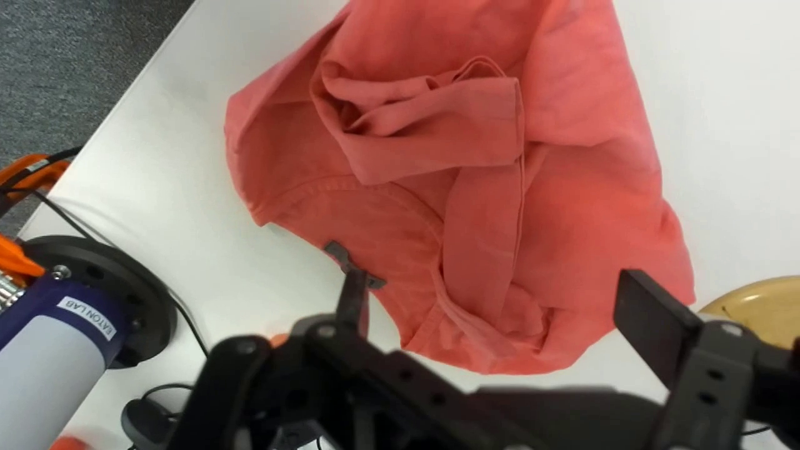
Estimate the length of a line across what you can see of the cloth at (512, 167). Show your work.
Actual size: about 27.4 cm
Edge pixels: (296, 233), (647, 126)
Size in the image = sqrt((647 - 296)^2 + (233 - 126)^2) = 367 px
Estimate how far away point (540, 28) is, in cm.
26.1
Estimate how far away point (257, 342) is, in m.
0.109
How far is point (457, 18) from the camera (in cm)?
26.1
